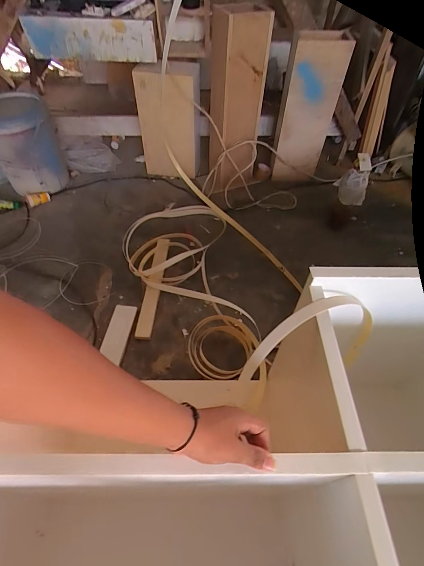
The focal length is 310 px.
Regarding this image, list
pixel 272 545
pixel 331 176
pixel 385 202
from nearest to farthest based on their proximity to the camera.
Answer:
pixel 272 545 → pixel 385 202 → pixel 331 176

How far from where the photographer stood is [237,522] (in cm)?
74.2

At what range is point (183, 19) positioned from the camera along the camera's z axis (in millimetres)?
1256

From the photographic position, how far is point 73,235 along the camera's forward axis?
4.685ft

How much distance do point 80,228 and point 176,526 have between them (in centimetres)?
120.9

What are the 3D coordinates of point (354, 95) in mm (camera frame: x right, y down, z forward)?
(725, -953, 1592)

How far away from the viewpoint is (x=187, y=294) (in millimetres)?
1091

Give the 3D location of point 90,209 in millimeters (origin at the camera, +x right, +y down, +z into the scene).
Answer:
(-593, -360, 1525)

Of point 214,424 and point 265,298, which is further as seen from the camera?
point 265,298

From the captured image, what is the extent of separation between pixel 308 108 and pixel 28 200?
4.473 feet

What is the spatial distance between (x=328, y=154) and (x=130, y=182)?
1225 millimetres

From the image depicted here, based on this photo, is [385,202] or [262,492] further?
[385,202]

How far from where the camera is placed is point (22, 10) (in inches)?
46.82

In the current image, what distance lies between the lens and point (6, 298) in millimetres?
234

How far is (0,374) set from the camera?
21.6 cm

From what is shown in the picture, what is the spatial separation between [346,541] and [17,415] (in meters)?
0.740

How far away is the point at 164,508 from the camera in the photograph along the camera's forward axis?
760 mm

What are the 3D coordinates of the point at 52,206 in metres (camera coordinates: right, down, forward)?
(-0.790, -0.380, 1.549)

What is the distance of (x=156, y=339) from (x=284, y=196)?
3.198ft

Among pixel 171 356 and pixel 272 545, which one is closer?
pixel 272 545

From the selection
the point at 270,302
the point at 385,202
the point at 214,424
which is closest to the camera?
the point at 214,424

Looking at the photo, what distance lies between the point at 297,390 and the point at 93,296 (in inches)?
31.65

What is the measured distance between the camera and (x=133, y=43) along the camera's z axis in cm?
122.2
